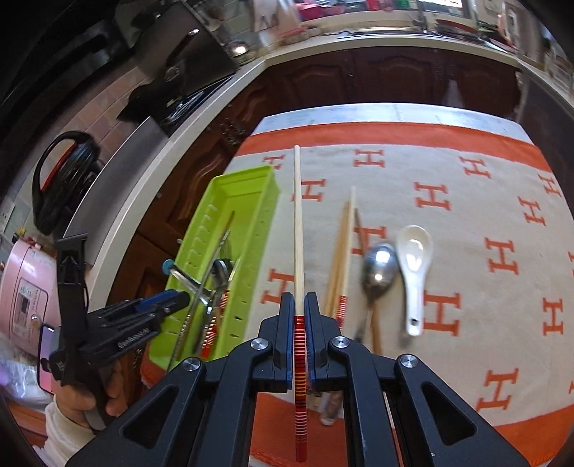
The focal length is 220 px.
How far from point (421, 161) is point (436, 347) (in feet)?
0.838

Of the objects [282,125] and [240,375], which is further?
[282,125]

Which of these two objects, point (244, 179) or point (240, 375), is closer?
point (240, 375)

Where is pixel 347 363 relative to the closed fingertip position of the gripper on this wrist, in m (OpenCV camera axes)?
(0.017, 0.005, -0.060)

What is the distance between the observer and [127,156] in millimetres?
342

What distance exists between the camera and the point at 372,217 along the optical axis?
0.844ft

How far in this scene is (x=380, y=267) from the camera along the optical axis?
21.4 centimetres

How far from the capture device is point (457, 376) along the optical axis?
140 mm

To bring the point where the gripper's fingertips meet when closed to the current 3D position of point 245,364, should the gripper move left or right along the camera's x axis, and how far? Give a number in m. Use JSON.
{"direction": "left", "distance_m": 0.019}

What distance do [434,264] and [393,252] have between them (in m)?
0.050

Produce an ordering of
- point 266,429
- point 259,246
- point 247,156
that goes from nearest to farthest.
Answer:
point 266,429 → point 259,246 → point 247,156

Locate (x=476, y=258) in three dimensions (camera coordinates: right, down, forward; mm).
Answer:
(201, 14, 185)

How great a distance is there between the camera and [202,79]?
0.666 metres

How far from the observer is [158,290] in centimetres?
42.3

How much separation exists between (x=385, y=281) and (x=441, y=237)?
9.1 centimetres

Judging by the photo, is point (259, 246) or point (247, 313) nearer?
point (247, 313)

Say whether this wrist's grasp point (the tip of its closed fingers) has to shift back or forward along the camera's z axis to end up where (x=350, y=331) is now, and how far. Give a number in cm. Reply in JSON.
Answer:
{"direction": "forward", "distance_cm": 7.3}

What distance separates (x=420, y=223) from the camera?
23.1cm

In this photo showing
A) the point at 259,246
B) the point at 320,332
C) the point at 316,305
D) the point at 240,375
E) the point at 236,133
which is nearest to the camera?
the point at 240,375

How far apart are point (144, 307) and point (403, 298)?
0.918ft

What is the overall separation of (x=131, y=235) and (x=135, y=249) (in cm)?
4.2

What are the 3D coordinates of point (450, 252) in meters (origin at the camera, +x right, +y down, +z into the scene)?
(0.171, 0.006, 0.202)

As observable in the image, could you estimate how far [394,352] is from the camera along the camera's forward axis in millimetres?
178

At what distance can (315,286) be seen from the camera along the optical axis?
24.0cm

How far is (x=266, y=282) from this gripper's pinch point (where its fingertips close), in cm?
14.0

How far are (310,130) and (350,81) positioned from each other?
1.784ft

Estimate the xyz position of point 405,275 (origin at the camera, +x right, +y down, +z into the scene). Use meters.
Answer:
(0.110, 0.029, 0.202)
